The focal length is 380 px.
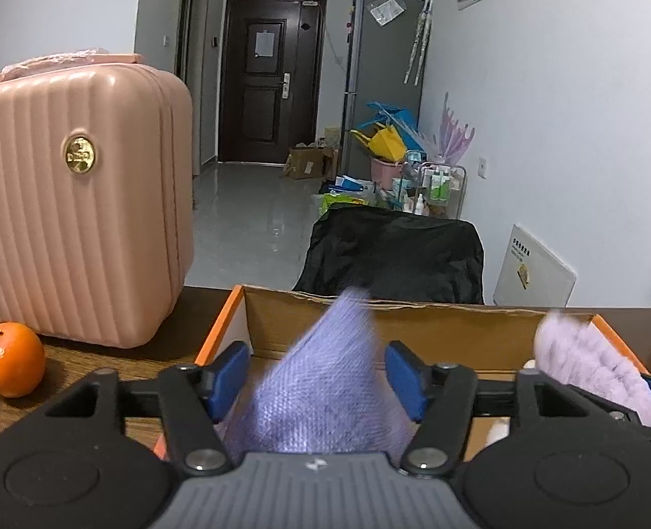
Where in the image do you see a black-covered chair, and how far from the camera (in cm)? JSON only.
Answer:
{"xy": [396, 256], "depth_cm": 107.6}

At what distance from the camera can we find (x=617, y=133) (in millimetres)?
735

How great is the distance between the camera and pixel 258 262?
2214mm

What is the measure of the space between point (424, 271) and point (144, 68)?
0.95 metres

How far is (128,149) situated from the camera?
0.22 m

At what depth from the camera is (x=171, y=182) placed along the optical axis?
11.10 inches

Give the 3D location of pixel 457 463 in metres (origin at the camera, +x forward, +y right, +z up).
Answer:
(0.060, 0.025, -0.037)

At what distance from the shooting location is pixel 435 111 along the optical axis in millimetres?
2246

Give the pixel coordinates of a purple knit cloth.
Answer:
[320, 398]

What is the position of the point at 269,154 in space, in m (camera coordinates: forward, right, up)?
(4.471, -0.682, 1.342)

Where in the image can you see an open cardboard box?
[377, 308]

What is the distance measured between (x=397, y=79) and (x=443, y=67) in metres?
0.51

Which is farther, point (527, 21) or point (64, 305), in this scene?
point (527, 21)

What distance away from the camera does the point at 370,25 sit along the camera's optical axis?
2.31 metres

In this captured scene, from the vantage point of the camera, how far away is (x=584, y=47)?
0.81m

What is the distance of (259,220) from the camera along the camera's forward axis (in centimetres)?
283.1

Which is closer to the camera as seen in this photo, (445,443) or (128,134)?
(445,443)

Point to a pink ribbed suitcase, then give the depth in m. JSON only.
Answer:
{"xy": [51, 211], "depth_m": 0.223}

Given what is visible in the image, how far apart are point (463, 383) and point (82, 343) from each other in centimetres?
33.3

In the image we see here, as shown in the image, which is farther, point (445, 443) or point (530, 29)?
point (530, 29)

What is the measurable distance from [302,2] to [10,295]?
4538 mm
